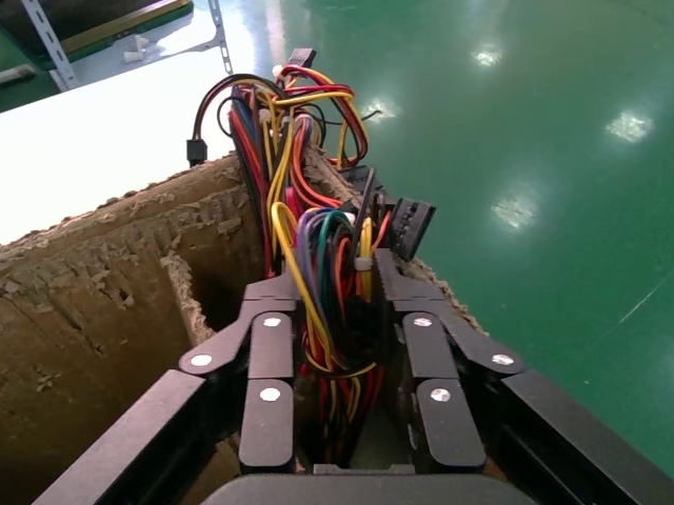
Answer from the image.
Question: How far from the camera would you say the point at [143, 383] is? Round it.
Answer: Around 31 centimeters.

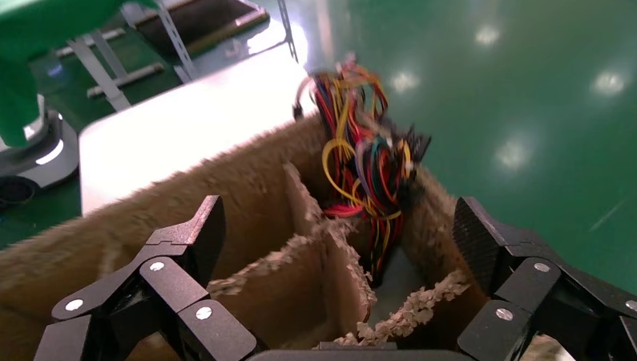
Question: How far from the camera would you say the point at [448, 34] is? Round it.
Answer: Around 199 centimeters.

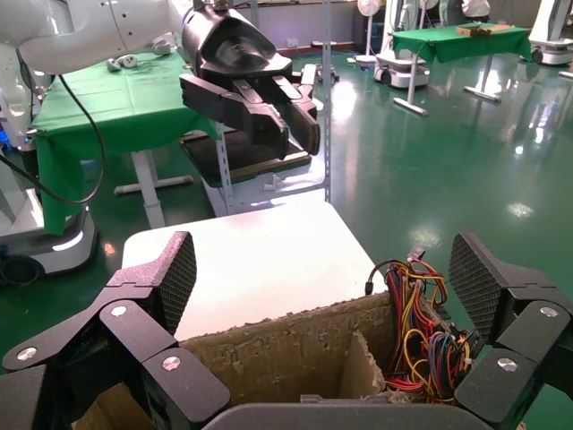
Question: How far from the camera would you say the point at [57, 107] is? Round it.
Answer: Around 142 centimeters.

